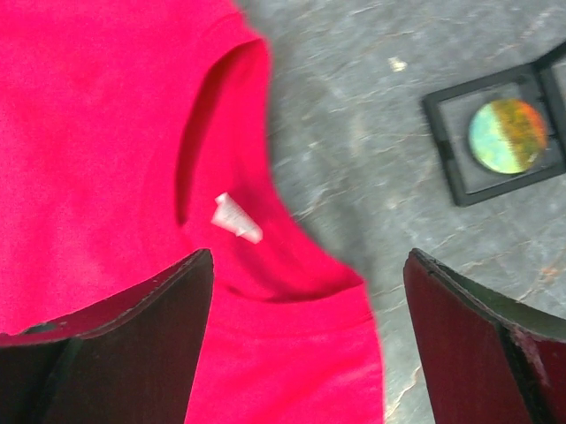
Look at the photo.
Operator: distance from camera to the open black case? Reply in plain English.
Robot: Around 22.7 cm.
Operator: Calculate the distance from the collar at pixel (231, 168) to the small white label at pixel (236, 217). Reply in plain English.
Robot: My estimate is 2.8 cm.
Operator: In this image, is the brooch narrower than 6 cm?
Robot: Yes.
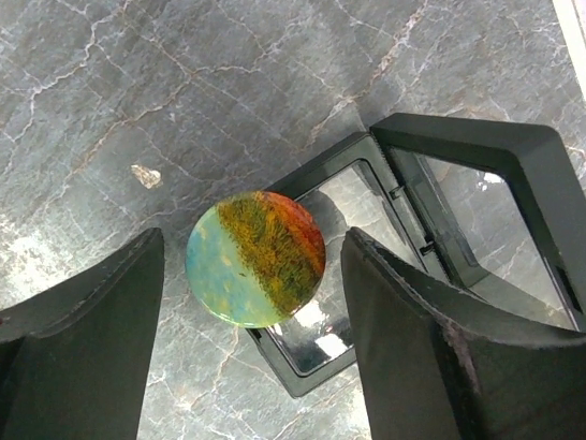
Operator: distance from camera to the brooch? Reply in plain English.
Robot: Around 14.1 cm.
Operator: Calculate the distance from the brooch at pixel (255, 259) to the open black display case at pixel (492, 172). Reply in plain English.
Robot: My estimate is 7.1 cm.
